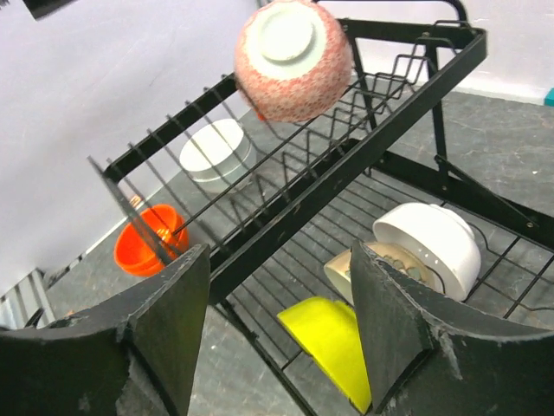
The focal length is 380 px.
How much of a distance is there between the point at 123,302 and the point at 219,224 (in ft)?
1.741

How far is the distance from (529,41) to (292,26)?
0.392 meters

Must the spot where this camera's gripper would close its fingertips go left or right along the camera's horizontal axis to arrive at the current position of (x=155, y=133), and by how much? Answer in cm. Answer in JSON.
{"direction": "left", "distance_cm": 10.7}

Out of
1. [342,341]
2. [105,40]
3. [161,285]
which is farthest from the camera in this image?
[105,40]

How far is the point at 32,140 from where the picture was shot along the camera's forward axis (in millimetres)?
660

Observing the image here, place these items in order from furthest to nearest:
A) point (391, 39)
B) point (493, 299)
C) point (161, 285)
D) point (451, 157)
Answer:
point (451, 157)
point (493, 299)
point (391, 39)
point (161, 285)

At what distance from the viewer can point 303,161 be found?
1.961 ft

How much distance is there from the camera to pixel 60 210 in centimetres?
73.3

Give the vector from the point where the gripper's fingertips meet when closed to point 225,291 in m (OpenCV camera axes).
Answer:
(-0.030, 0.029, 0.061)

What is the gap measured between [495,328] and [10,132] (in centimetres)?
76.8

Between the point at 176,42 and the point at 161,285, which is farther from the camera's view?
the point at 176,42

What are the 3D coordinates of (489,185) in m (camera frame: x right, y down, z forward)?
(0.268, -0.028, 0.464)

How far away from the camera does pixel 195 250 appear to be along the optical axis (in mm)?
131

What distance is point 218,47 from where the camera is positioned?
81.0cm

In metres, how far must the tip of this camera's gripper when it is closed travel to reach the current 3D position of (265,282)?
0.362

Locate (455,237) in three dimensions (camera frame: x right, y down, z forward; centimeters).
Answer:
(15.8, 2.6, 32.7)

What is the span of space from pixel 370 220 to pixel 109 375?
463 mm

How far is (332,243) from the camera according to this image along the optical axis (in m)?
0.500

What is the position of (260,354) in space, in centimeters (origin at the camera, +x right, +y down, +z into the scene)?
(-1.8, 15.9, 40.6)

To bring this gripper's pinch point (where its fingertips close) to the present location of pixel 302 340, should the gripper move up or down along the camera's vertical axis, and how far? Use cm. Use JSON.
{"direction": "down", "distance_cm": 8.9}

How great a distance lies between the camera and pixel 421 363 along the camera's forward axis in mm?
71

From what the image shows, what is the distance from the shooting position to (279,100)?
0.332 metres

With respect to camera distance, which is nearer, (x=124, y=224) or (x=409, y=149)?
(x=409, y=149)

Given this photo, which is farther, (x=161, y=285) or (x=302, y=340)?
(x=302, y=340)

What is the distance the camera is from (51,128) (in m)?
0.672

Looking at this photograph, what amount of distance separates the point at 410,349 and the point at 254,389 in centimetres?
38.1

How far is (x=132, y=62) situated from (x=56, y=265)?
1.424ft
